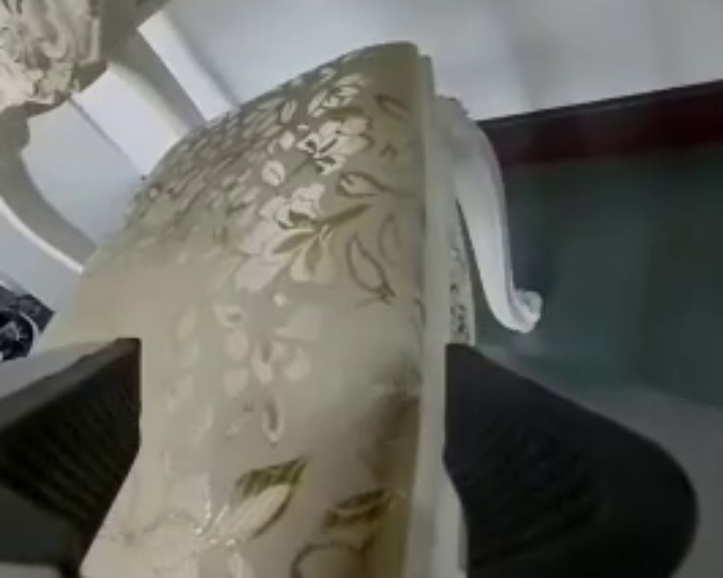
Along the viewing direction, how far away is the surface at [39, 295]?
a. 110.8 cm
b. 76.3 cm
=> a
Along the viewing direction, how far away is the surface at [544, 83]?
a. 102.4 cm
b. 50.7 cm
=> b
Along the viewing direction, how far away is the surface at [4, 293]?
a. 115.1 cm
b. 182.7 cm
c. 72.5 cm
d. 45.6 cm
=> b
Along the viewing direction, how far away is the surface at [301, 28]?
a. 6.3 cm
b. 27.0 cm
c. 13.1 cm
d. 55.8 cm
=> d
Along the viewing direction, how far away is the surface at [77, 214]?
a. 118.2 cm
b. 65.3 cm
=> a
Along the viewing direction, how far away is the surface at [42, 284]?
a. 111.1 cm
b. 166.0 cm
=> a
